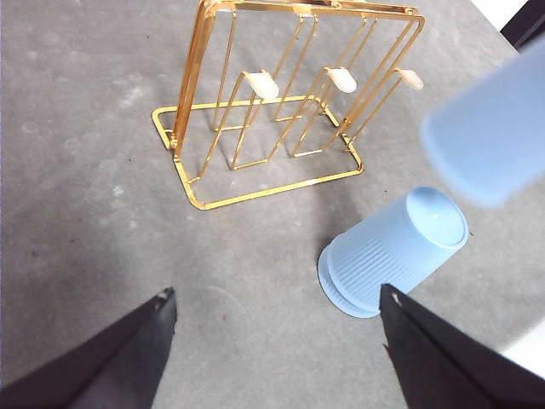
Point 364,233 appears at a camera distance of 33.5 centimeters.
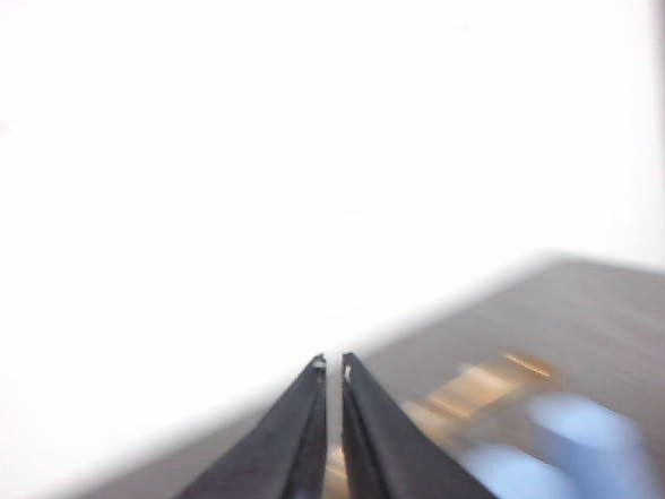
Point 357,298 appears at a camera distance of 91.7 centimeters.
